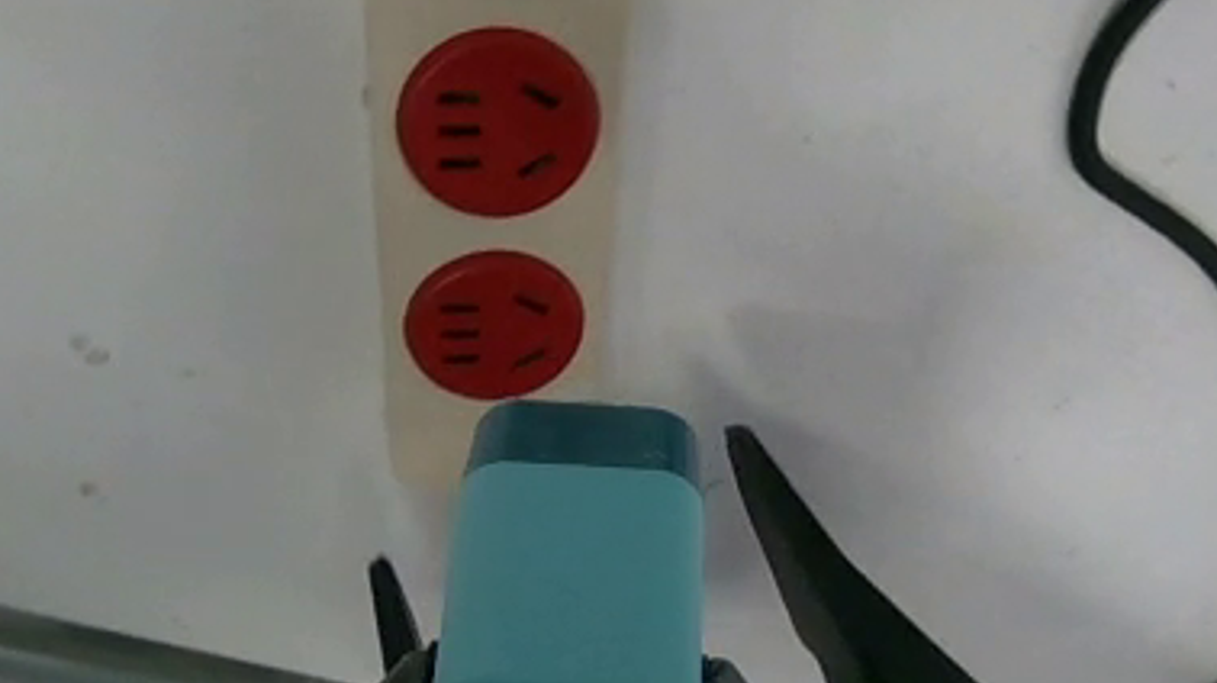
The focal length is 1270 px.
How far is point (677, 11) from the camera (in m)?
0.255
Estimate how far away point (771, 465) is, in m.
0.286
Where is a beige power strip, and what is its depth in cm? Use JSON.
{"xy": [429, 4], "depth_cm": 21.2}
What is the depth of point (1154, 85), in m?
0.300
